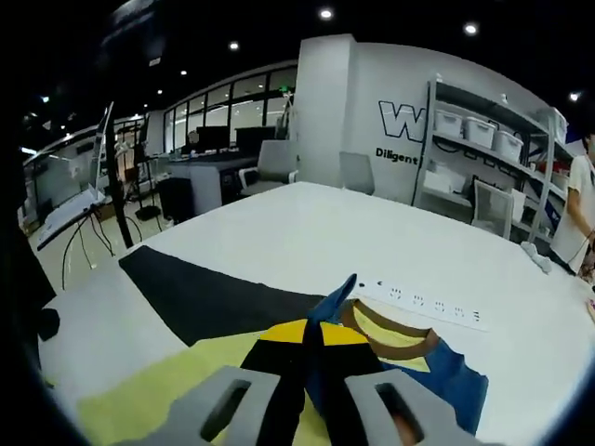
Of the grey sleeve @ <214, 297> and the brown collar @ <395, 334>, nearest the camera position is the brown collar.
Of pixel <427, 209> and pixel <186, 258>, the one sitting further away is pixel <427, 209>.
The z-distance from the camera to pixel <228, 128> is 2416 mm.
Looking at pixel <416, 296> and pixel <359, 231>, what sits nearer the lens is pixel <416, 296>.
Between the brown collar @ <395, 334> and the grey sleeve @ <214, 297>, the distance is 256 mm.
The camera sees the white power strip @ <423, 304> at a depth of 266 mm.
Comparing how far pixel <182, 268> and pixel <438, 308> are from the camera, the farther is pixel <182, 268>.
